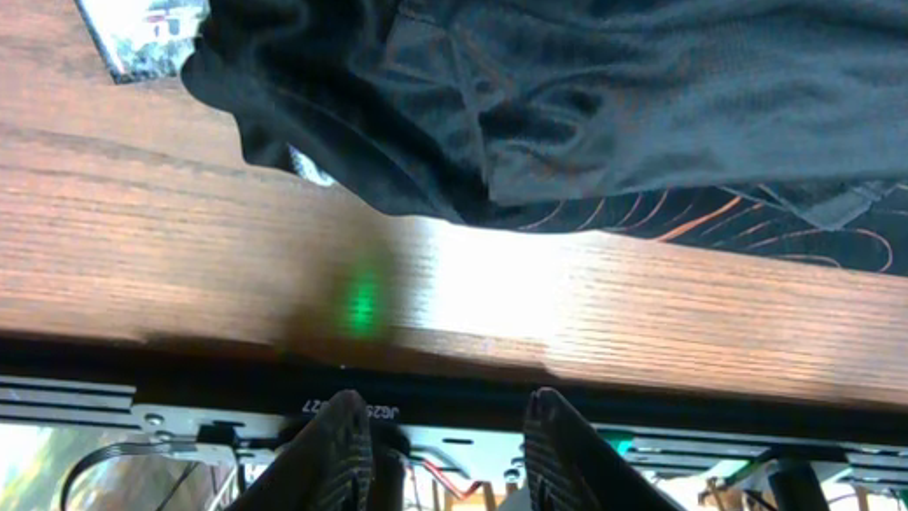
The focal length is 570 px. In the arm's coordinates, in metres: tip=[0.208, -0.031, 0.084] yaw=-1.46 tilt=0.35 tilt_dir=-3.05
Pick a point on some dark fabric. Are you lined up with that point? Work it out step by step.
Dark fabric: pixel (525, 60)
Where the gripper would land: (448, 99)
Error right in the image ≈ 0.020 m
Error up in the image ≈ 0.016 m
Image right, in the arm's axes = (cos(yaw), sin(yaw)) = (cos(-1.46), sin(-1.46)) = (0.111, -0.994)
Image up, in the arm's axes = (-sin(yaw), cos(yaw)) = (0.994, 0.111)
Move = error right × image right + error up × image up = 0.020 × (0.111, -0.994) + 0.016 × (0.994, 0.111) = (0.018, -0.018) m
Goal = tip + move = (0.208, -0.031) + (0.018, -0.018) = (0.226, -0.049) m
Distance to move = √(0.018² + (-0.018)²) = 0.025 m
Lined up (within 0.02 m)? 0.025 ≥ 0.02, so no
